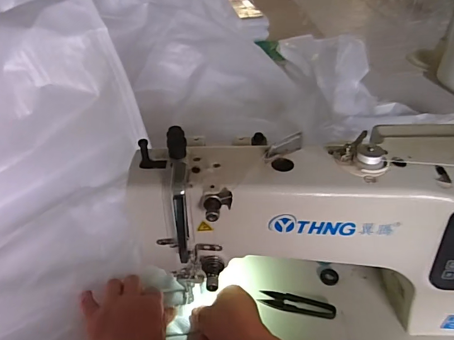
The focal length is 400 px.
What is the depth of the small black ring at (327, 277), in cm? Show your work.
Opposite edges: (319, 276), (339, 276)
Physical span ≈ 2.7 cm
Span in the image = 339 - 319 = 20 px
Distance = focal length × physical span / span in the image = 400 × 2.7 / 20 = 54.0 cm
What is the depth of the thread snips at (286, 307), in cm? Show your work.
Opposite edges: (257, 299), (336, 314)
Physical span ≈ 10.5 cm
Span in the image = √((336 - 257)² + (314 - 299)²) = 80 px
Distance = focal length × physical span / span in the image = 400 × 10.5 / 80 = 52.5 cm
